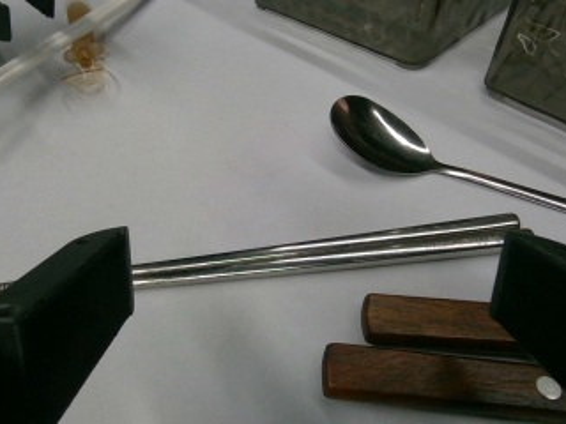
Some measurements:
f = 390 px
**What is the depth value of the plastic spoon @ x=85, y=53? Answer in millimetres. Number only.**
264

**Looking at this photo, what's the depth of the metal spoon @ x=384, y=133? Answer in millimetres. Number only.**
168

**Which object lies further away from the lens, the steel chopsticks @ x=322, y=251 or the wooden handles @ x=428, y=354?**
steel chopsticks

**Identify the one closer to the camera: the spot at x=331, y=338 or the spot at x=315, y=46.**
spot at x=331, y=338

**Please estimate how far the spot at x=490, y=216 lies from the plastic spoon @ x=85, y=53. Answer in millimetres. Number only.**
271

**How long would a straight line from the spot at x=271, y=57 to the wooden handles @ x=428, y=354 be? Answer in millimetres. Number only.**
197

